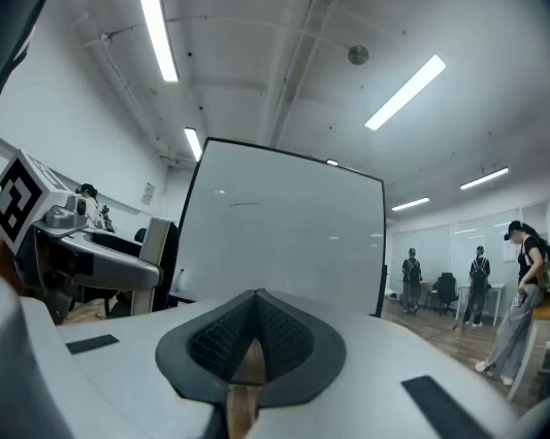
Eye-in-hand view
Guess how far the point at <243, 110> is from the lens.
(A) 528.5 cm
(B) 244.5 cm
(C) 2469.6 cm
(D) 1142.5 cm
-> (B) 244.5 cm
